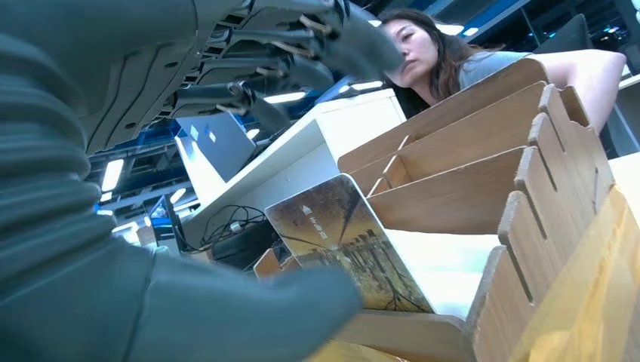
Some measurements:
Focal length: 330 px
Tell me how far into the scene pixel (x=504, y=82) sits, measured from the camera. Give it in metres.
0.187 metres
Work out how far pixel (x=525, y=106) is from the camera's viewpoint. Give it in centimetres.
17.0 centimetres
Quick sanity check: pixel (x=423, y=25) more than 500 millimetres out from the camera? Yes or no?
Yes
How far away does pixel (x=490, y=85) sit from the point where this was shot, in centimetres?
19.4 centimetres
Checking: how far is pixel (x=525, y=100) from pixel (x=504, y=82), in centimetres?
2.3 centimetres
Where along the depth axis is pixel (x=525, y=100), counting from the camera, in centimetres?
17.0 centimetres
